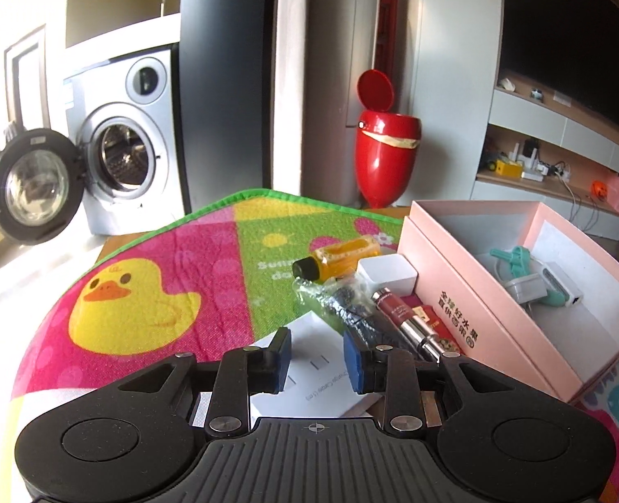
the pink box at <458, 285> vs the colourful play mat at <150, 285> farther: The colourful play mat
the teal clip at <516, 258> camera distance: 266 millimeters
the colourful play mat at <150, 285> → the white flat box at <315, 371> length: 167 millimeters
